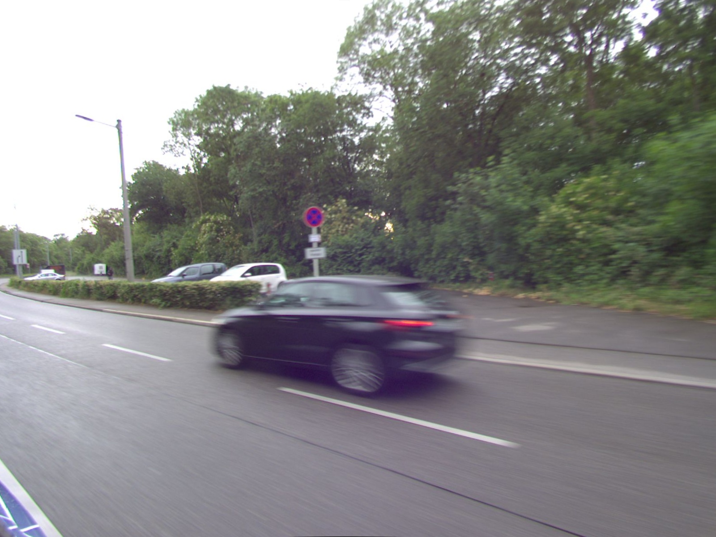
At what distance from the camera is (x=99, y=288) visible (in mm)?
22724

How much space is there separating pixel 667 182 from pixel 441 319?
12533 mm

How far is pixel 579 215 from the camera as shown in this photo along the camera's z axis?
15.4m

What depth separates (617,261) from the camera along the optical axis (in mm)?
14373

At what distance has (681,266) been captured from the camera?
12442 millimetres

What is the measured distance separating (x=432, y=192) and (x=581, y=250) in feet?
31.6

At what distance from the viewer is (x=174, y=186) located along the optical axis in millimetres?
61502

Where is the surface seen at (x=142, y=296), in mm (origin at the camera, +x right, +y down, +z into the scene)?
(-9198, 1179, 18872)

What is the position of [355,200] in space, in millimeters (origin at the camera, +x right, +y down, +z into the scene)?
(-168, -5019, 33823)

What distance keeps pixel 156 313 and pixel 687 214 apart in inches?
656

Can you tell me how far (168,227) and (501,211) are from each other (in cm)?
5133

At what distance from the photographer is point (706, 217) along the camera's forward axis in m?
11.8

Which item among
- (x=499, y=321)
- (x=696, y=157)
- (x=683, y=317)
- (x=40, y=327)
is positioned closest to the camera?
(x=499, y=321)

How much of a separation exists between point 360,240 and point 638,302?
17.8 m

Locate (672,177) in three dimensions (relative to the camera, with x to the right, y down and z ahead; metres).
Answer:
(8.77, -2.46, 12.65)

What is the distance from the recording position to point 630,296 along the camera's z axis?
41.8 feet

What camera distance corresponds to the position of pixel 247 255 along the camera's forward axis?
3701 centimetres

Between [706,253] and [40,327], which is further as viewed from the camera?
[40,327]

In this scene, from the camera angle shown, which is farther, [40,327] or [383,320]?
[40,327]

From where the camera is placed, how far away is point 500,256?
18.5m

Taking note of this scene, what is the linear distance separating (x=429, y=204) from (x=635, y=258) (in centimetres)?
1128

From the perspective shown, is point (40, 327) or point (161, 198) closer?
point (40, 327)

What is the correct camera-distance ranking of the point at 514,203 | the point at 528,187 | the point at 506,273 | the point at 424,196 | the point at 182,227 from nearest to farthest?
the point at 514,203
the point at 506,273
the point at 528,187
the point at 424,196
the point at 182,227
